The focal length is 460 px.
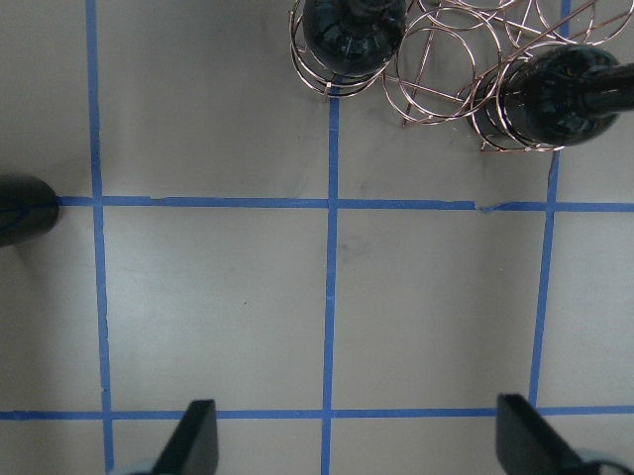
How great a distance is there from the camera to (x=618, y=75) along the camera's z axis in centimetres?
27.3

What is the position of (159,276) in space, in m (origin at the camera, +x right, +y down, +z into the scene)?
(-0.173, 0.045, 0.486)

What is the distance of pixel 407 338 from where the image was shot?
51.0 centimetres

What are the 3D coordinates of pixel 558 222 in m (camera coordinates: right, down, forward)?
(0.257, -0.014, 0.499)

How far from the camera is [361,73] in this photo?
32.0 cm

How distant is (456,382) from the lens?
520 mm

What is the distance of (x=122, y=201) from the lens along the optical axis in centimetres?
47.3

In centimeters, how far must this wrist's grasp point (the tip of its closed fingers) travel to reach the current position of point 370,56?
23.2

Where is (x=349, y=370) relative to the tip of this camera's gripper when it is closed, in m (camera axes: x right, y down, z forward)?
(0.018, 0.092, 0.352)

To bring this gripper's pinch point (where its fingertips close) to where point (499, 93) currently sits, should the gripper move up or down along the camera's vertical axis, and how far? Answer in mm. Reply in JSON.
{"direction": "up", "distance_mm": 175}

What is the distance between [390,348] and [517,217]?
0.200m

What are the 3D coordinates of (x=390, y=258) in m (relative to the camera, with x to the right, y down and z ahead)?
(0.073, 0.026, 0.495)

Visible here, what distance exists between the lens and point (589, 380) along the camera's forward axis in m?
0.528

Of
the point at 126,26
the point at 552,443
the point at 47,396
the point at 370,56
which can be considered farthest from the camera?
the point at 47,396

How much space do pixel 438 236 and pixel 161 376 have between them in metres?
0.338

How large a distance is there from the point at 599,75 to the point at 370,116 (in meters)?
0.224

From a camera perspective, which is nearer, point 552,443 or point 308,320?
point 552,443

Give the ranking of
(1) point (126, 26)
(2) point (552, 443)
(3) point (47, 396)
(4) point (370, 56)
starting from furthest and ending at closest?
(3) point (47, 396), (1) point (126, 26), (4) point (370, 56), (2) point (552, 443)

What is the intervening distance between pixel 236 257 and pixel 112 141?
17.2 centimetres

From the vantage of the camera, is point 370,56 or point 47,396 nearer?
point 370,56

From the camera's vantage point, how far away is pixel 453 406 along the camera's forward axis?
1.719ft

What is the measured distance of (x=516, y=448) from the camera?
130 millimetres

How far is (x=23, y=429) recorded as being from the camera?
502mm

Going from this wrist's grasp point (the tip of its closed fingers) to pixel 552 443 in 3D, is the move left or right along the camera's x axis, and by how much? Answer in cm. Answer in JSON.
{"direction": "right", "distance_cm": 4.6}

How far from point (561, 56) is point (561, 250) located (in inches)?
9.90

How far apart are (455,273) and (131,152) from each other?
36.4 centimetres

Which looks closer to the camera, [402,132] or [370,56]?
[370,56]
